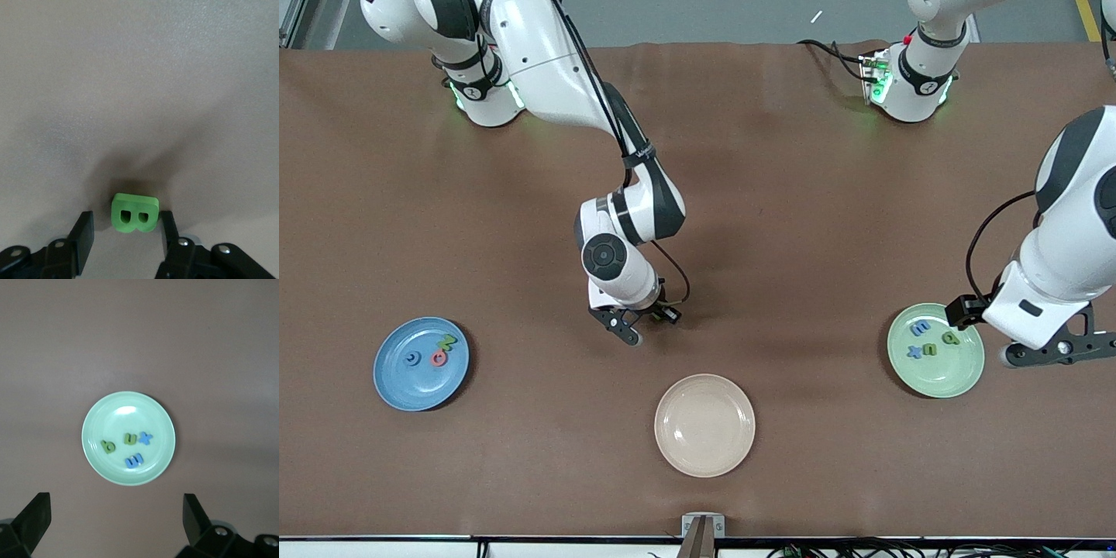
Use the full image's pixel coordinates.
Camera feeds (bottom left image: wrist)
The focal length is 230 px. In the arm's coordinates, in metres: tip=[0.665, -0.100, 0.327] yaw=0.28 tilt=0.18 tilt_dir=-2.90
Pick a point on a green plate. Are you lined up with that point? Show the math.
Green plate: pixel (166, 430)
Spot straight below the gripper: (153, 437)
Error right in the image ≈ 0.029 m
Error up in the image ≈ 0.017 m
Image right, in the arm's axes = (cos(yaw), sin(yaw)) = (cos(0.28), sin(0.28)) = (0.961, 0.276)
Image up, in the arm's axes = (-sin(yaw), cos(yaw)) = (-0.276, 0.961)
Move = error right · image right + error up · image up = 0.029 · (0.961, 0.276) + 0.017 · (-0.276, 0.961) = (0.023, 0.024) m
New position = tip + move = (0.665, -0.100) + (0.023, 0.024) = (0.688, -0.076) m
Length of the move = √(0.023² + 0.024²) = 0.033 m
Lined up (within 0.02 m)? 0.033 ≥ 0.02, so no
